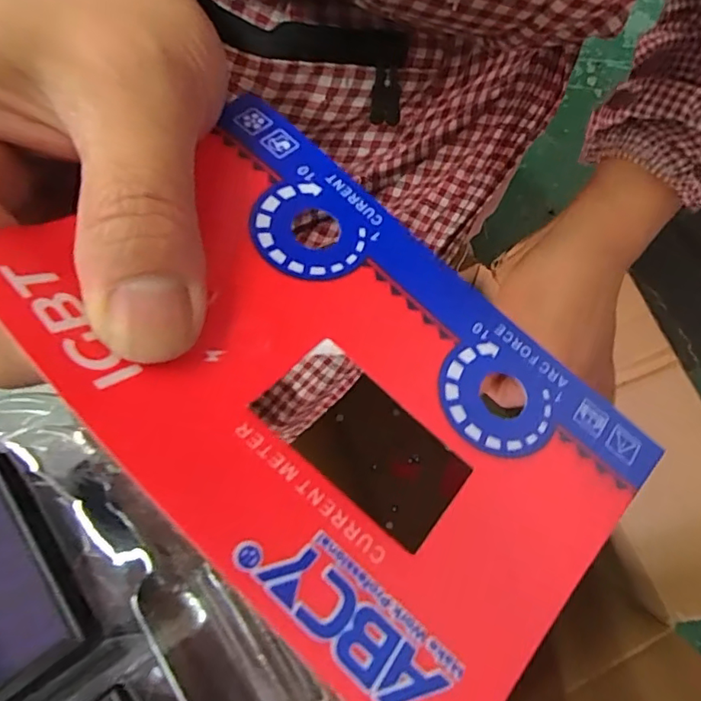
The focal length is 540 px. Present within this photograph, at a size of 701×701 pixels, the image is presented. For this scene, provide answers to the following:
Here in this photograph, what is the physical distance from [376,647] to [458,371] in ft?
0.194

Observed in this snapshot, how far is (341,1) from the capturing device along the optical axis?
0.229m

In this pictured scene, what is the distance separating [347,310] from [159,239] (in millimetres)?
42

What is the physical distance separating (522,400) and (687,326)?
708 mm

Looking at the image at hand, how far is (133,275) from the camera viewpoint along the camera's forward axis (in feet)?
0.358

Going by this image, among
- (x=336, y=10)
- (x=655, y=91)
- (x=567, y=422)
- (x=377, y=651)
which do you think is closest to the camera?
(x=377, y=651)

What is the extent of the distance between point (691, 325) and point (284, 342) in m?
0.738

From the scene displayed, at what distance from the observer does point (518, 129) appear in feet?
1.106

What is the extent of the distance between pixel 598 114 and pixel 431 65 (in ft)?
0.375

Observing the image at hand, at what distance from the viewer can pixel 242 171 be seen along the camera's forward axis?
0.455 ft

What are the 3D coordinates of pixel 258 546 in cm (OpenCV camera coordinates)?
(-1.4, 3.2, 9.7)

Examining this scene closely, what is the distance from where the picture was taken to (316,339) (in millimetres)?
124

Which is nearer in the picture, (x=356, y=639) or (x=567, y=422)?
(x=356, y=639)

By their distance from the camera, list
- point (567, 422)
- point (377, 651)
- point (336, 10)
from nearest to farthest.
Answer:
point (377, 651), point (567, 422), point (336, 10)

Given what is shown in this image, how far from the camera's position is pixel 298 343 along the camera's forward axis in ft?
0.404

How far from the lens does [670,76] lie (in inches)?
10.01

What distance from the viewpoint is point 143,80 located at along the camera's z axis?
112 mm

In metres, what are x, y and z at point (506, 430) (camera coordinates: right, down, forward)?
(0.036, 0.018, 0.122)

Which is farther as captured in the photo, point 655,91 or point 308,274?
point 655,91

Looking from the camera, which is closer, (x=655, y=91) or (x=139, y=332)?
(x=139, y=332)

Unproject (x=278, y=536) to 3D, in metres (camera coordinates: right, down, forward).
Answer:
(-0.011, 0.032, 0.099)

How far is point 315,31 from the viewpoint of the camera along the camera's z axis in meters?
0.228

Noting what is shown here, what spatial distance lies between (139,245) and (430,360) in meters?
0.066
